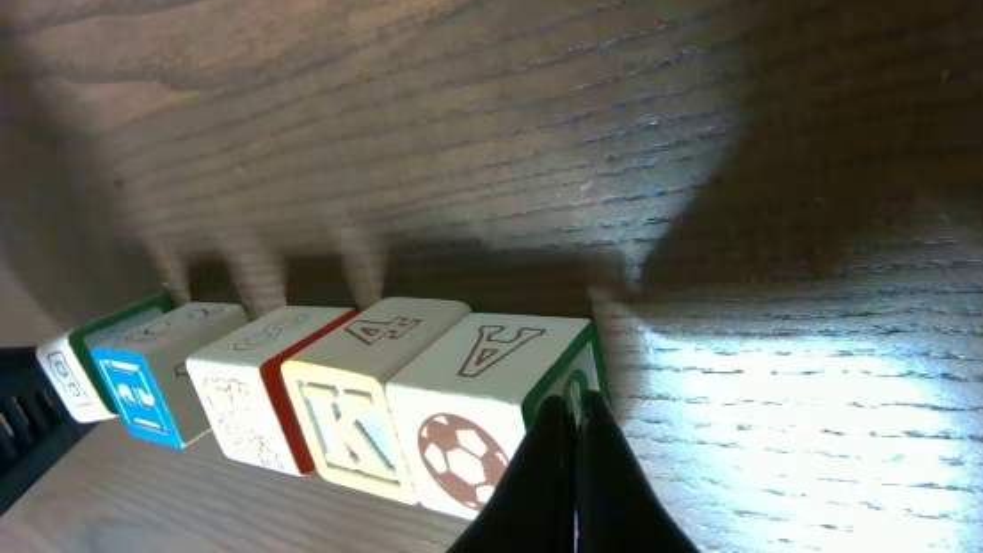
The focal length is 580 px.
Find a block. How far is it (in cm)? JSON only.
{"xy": [338, 374], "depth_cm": 11.1}
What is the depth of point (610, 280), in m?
0.11
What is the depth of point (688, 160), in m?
0.10
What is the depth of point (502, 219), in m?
0.12
